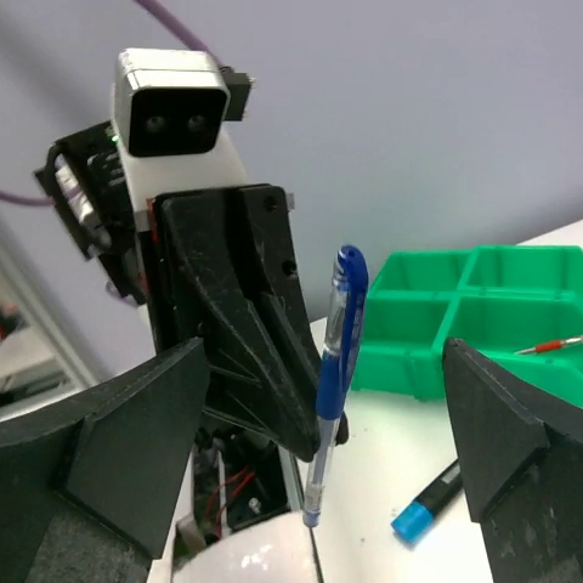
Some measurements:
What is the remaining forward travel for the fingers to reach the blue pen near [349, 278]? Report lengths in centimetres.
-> 0.6 centimetres
